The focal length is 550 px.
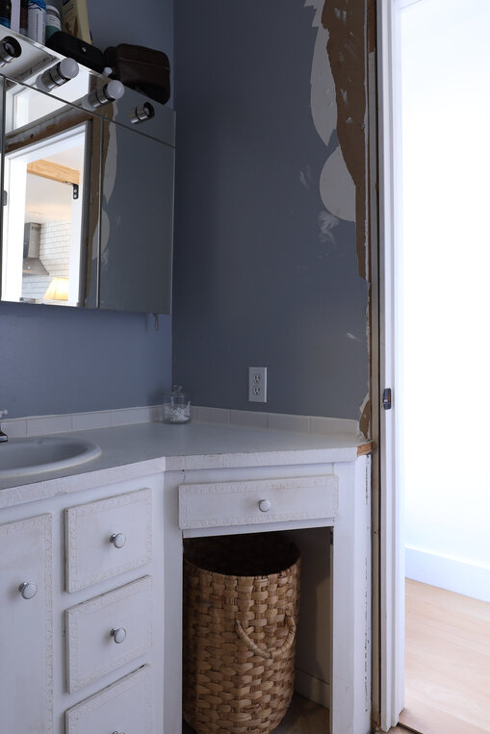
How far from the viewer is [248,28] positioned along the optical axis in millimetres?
1877

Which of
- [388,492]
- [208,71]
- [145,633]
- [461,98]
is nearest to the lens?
[145,633]

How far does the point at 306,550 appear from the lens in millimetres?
1736

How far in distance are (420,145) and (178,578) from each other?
223 centimetres

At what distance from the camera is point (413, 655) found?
202 cm

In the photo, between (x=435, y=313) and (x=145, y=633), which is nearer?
(x=145, y=633)

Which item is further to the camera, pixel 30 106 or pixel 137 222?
pixel 137 222

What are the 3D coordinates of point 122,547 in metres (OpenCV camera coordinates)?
(-0.28, 0.40, 1.23)

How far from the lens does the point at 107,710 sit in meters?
1.22

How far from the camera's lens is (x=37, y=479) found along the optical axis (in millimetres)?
1065

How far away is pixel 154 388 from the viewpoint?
2049mm

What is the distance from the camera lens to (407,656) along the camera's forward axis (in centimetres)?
201

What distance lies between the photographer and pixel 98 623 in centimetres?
119

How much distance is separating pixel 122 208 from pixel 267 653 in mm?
1386

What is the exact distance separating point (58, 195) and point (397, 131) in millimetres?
1004

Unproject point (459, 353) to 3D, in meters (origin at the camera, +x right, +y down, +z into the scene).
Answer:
(0.97, -0.07, 2.57)

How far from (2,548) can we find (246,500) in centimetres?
60

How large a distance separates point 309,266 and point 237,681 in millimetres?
1185

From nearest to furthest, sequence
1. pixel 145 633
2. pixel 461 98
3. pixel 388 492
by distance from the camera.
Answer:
1. pixel 145 633
2. pixel 388 492
3. pixel 461 98

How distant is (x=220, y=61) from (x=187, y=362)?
1112 millimetres

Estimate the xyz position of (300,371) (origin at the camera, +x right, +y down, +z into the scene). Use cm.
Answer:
(17, 1, 177)

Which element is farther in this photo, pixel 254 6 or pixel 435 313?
pixel 435 313

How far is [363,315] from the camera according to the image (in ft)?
5.33
